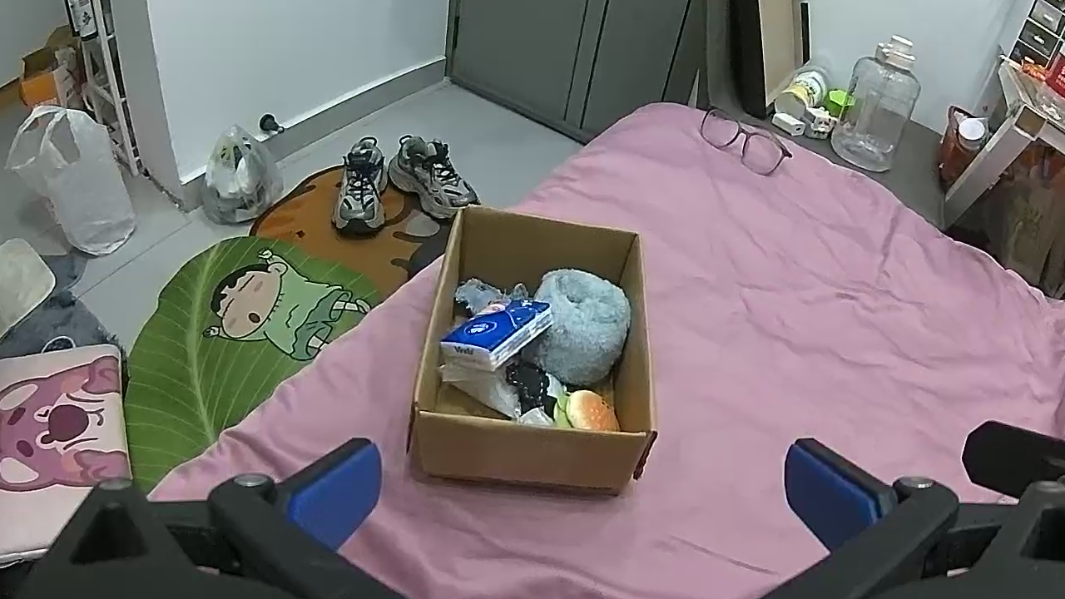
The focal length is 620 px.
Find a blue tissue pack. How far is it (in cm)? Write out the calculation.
Location: (487, 339)
Endpoints: (450, 364), (547, 303)
Apparent size = √((547 − 450)² + (364 − 303)²) = 115 px
Physical size ≈ 8.4 cm
Distance from the camera = focal length × physical size / apparent size = 620 × 8.4 / 115 = 45.3 cm
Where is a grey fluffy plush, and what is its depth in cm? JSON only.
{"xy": [580, 347], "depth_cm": 46.6}
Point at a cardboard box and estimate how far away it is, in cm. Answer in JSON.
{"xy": [464, 441], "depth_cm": 38.5}
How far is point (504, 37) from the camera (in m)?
1.648
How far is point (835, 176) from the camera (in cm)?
81.5
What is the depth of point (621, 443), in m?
0.386
